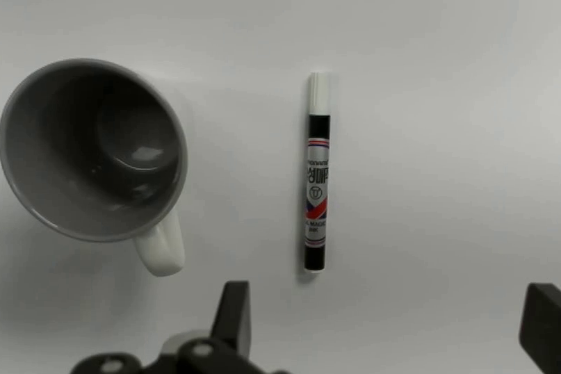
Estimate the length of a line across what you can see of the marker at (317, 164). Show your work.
True span ≈ 14.3 cm
Endpoints: (314, 271), (320, 72)
Span in the image = √((320 − 314)² + (271 − 72)²) = 199 px
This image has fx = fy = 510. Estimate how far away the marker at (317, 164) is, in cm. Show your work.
Distance from the camera = focal length × true span / span in the image = 510 × 14.3 / 199 = 36.6 cm
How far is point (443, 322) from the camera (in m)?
0.428
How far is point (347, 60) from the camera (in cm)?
35.7
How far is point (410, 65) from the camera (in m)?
0.362
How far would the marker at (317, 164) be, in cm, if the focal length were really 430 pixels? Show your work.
Distance from the camera = focal length × true span / span in the image = 430 × 14.3 / 199 = 30.9 cm
